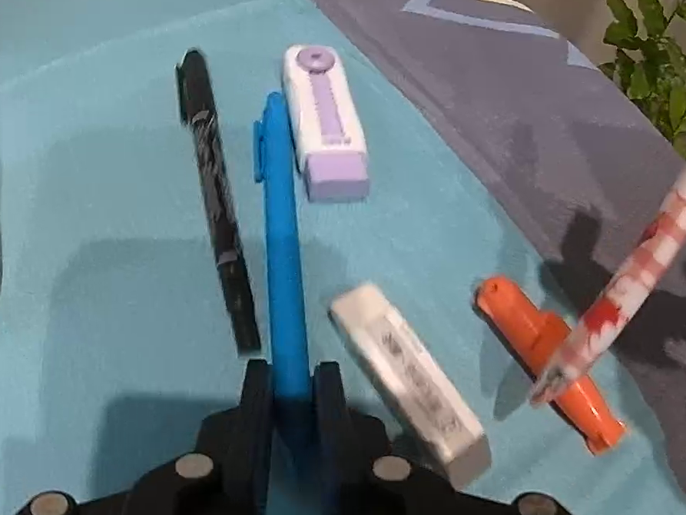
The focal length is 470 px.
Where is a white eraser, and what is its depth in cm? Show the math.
Location: (412, 379)
Opposite edges: (384, 403), (438, 364)
Span in the image = √((438 − 384)² + (403 − 364)²) = 67 px
True span ≈ 1.8 cm
Distance = focal length × true span / span in the image = 470 × 1.8 / 67 = 12.6 cm
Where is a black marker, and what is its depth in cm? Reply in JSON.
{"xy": [215, 197], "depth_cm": 15.4}
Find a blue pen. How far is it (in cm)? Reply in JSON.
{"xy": [278, 224], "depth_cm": 14.4}
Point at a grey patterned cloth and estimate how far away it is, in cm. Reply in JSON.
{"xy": [565, 124], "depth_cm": 19.9}
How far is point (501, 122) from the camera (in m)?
0.194
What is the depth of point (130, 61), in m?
0.198
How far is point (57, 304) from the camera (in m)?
0.136
